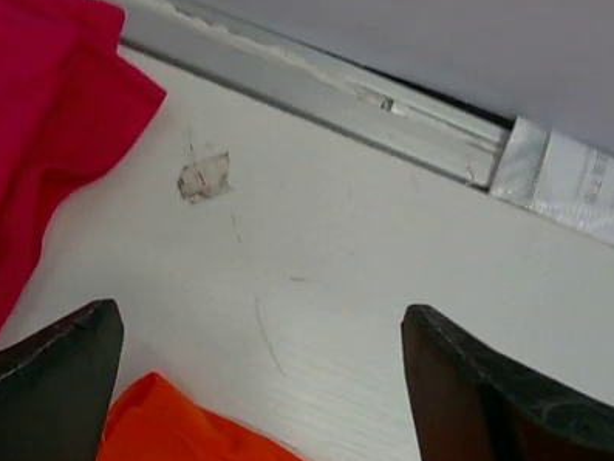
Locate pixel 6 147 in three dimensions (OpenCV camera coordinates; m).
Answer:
(-0.132, -0.037, 0.262)

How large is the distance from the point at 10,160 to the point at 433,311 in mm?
208

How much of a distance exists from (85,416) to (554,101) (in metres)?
0.296

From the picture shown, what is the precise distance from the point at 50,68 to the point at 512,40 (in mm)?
215

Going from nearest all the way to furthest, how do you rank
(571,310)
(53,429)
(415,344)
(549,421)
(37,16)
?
1. (549,421)
2. (53,429)
3. (415,344)
4. (37,16)
5. (571,310)

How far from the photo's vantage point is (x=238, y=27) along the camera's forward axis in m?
0.339

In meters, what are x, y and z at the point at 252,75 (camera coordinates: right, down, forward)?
(-0.030, -0.085, 0.335)

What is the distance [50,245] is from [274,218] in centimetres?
11.1

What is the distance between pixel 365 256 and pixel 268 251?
51 millimetres

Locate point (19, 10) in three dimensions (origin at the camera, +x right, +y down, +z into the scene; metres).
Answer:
(-0.134, -0.103, 0.279)

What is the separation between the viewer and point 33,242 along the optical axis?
0.266m

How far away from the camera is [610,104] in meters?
0.318

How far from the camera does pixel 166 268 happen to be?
29.6cm

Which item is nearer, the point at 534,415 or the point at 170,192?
the point at 534,415

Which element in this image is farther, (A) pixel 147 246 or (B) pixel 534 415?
(A) pixel 147 246

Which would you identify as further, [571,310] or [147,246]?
[571,310]

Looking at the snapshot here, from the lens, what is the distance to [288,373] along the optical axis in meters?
0.296

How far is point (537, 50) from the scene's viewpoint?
294 mm

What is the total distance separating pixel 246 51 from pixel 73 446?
10.40 inches

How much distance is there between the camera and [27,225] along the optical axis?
26.3 centimetres

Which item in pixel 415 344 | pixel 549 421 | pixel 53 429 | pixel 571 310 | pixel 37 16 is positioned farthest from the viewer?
pixel 571 310

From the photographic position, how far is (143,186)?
303 mm

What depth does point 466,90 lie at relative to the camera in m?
0.348
